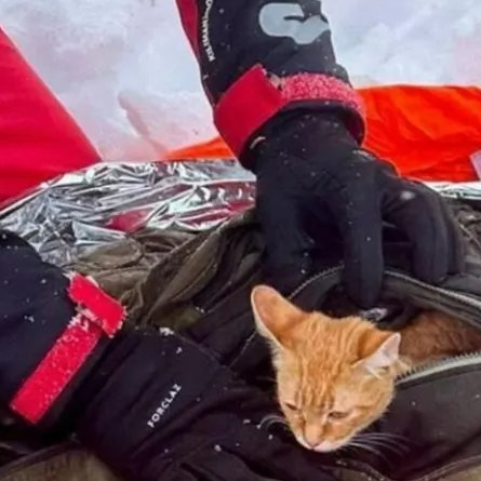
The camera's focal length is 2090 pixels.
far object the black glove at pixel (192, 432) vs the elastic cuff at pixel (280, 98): elastic cuff
